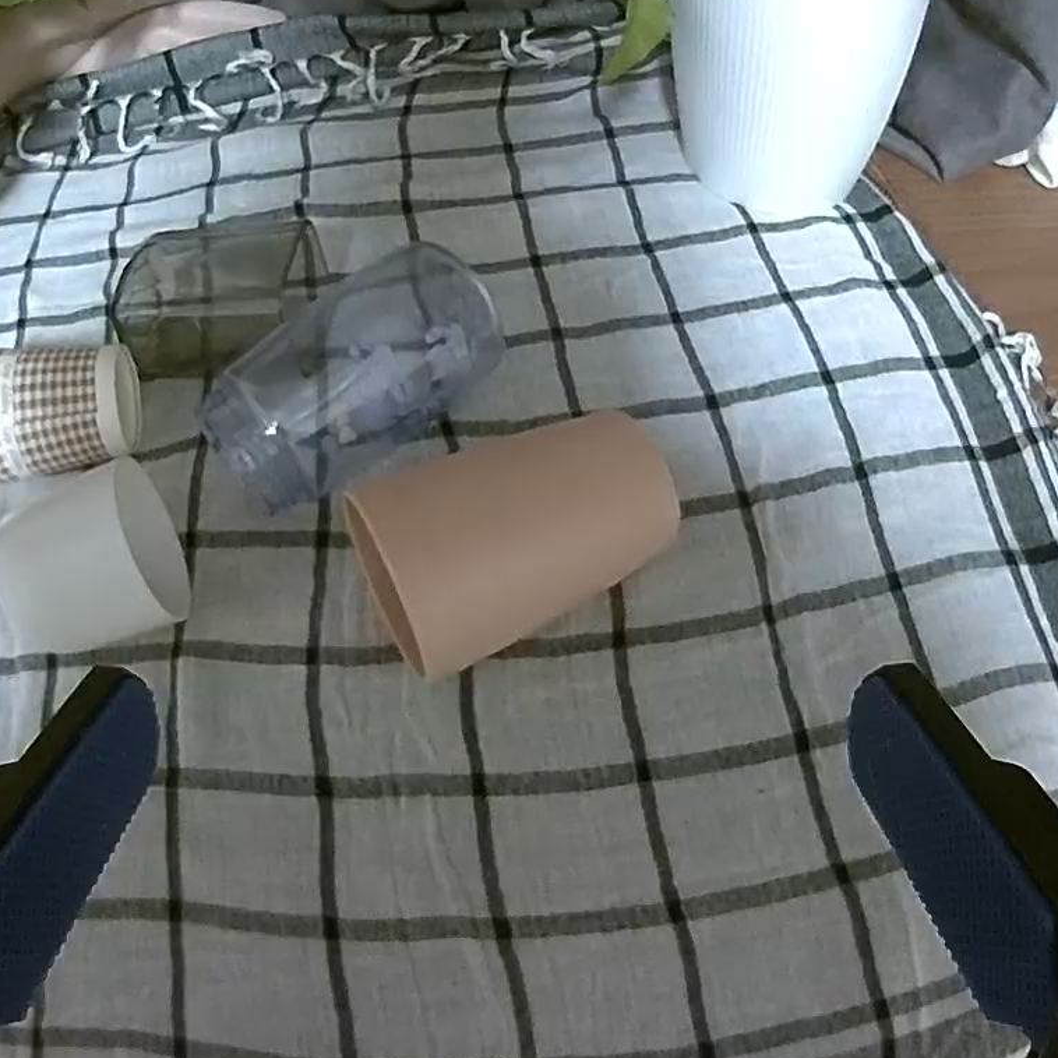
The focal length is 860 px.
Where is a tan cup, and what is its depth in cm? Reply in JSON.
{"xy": [476, 549], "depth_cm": 27.7}
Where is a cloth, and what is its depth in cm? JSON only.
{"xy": [561, 913], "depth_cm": 26.0}
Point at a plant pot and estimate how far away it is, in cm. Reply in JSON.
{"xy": [786, 63], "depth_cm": 37.7}
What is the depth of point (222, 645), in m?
0.33
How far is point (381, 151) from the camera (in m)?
0.52
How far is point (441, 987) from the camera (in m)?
0.25
